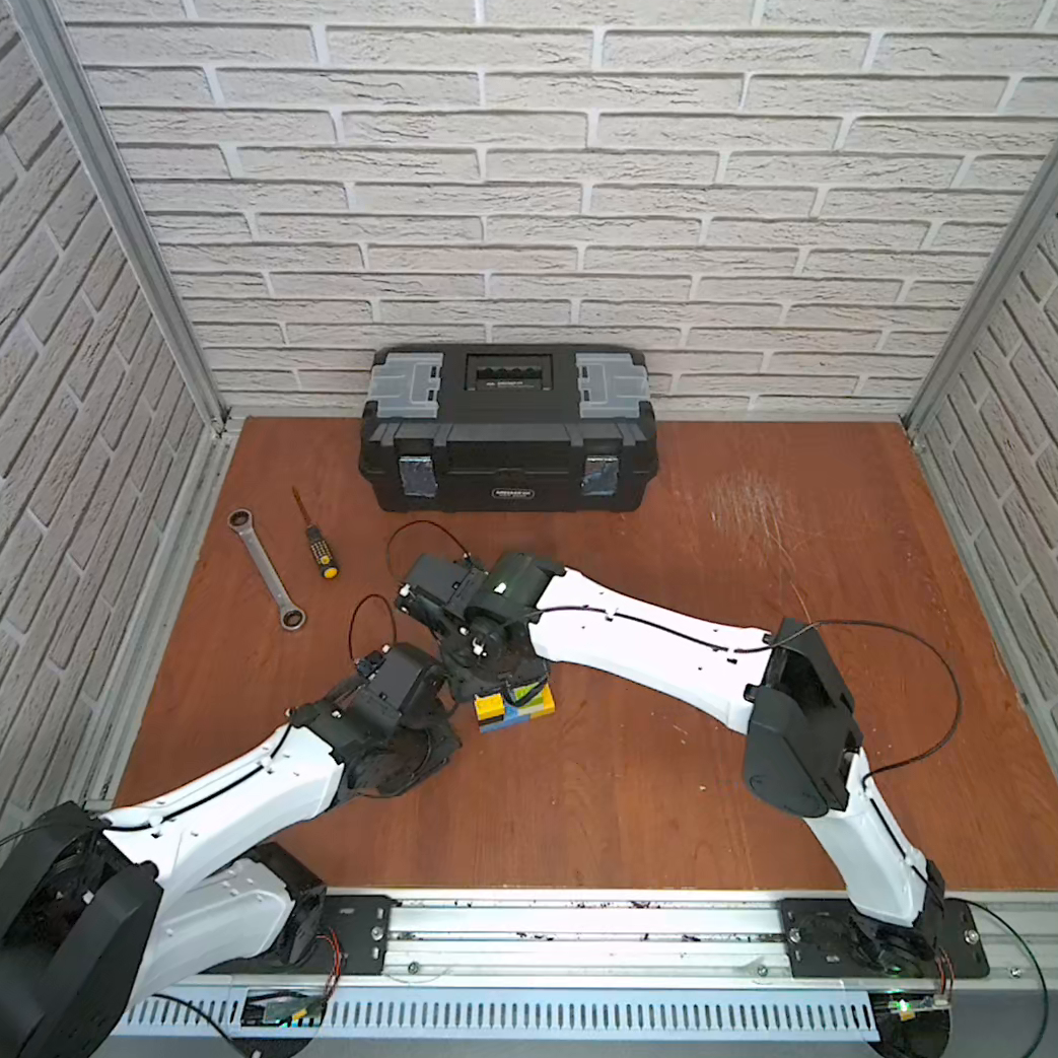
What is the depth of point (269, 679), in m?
0.935
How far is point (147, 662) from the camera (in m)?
0.969
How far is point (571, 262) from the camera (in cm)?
105.1
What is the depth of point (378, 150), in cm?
93.2
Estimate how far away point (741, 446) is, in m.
1.197
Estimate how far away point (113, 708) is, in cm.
96.3
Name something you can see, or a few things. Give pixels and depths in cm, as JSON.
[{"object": "aluminium base rail", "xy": [456, 943], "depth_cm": 77.1}, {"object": "black plastic toolbox", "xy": [446, 428], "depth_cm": 97.0}, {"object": "silver combination wrench", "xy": [290, 617], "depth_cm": 98.6}, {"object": "yellow black screwdriver", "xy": [321, 552], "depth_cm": 102.5}, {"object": "white slotted cable duct", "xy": [216, 1014], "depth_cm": 71.6}]
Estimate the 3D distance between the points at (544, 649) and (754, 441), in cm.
74.4
